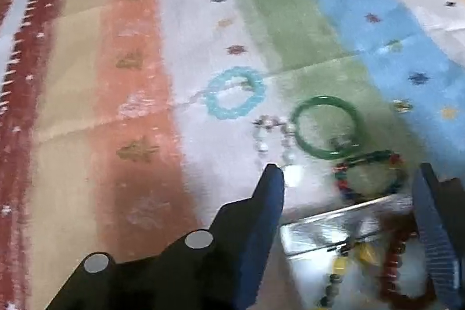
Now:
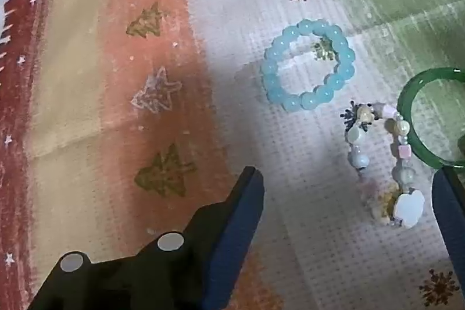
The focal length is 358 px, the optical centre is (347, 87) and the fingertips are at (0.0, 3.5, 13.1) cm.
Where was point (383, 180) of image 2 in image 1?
[277, 159]
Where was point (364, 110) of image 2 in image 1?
[268, 120]
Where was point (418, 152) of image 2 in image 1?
[301, 144]
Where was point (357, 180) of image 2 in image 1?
[260, 159]
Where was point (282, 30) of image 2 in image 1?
[222, 72]
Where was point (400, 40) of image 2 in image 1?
[297, 81]
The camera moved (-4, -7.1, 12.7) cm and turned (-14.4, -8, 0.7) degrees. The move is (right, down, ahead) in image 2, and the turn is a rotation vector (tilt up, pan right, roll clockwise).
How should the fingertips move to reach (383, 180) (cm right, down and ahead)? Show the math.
In image 1: (277, 159)
Lens distortion: small
Without the rotation = (277, 159) rotated by (14.4, 8, -0.7) degrees = (329, 68)
Disparity in y = 68 - 180 = -112 px
Pixels from centre = 68 - 87 = -19 px
Depth = (focal length · move down - pixels from centre · move ahead) / disparity = (358 · (-7.1) - (-19) · 12.7) / (-112) = (-2541.8 - (-241.3)) / (-112) = -2300.5 / (-112) = 20.5 cm
Right of the camera ≈ 2.2 cm
Down from the camera ≈ 5.5 cm
Offset = (right, down, depth) - fingertips = (2.2, 5.5, 20.5) - (0.0, 3.5, 13.1) = (2.2, 2.0, 7.4) cm
Between the fingers? no
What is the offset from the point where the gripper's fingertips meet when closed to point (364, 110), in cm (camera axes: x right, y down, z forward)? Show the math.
In image 1: (268, 120)
Lens distortion: small
Without the rotation = (268, 120) rotated by (14.4, 8, -0.7) degrees = (319, 30)
Disparity in y = 30 - 110 = -80 px
Pixels from centre = 30 - 87 = -57 px
Depth = (focal length · move down - pixels from centre · move ahead) / disparity = (358 · (-7.1) - (-57) · 12.7) / (-80) = (-2541.8 - (-723.9)) / (-80) = -1817.9 / (-80) = 22.7 cm
Right of the camera = (x - centre x) · depth / focal length = (364 - 347) · 22.7 / 358 = 1.1 cm
Down from the camera = (y - centre y) · depth / focal length = (110 - 87) · 22.7 / 358 = 1.5 cm
Offset = (right, down, depth) - fingertips = (1.1, 1.5, 22.7) - (0.0, 3.5, 13.1) = (1.1, -2.0, 9.6) cm
Between the fingers? no
